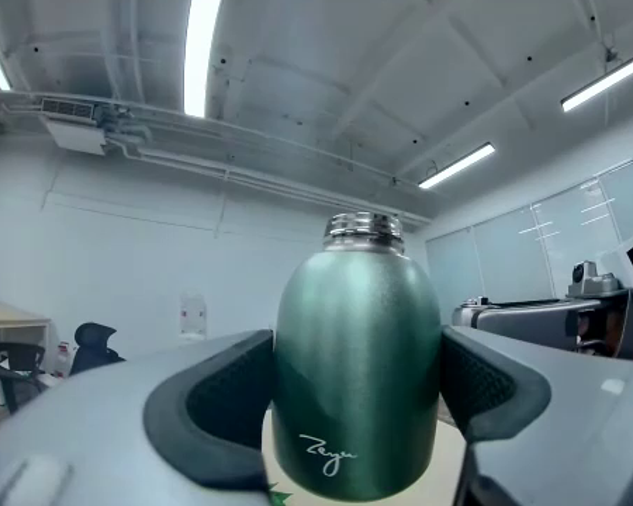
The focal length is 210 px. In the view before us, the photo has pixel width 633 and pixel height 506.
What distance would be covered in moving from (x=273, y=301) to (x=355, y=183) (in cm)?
250.4

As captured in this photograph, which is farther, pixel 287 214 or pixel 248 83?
pixel 287 214

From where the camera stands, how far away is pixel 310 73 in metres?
1.987

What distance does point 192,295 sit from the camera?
92.81 inches

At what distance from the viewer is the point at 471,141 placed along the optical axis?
2590 mm

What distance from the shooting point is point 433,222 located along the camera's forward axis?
12.564 feet

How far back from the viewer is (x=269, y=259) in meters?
2.888

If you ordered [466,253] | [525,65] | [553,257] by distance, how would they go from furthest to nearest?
1. [466,253]
2. [553,257]
3. [525,65]

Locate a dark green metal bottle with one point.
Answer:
(356, 373)

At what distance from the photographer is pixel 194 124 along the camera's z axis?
235.9 centimetres

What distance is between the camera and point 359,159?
354.5 cm

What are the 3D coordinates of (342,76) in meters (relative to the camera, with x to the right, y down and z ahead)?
(0.227, -2.073, 1.992)

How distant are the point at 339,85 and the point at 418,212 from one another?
3116mm

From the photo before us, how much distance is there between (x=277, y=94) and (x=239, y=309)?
8.921 ft

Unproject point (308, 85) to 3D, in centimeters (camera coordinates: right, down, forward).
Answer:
(-17.4, -203.0, 214.3)

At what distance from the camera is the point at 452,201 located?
11.296 feet

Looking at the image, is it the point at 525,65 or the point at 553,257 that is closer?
the point at 525,65

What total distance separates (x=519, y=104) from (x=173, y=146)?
4944 millimetres
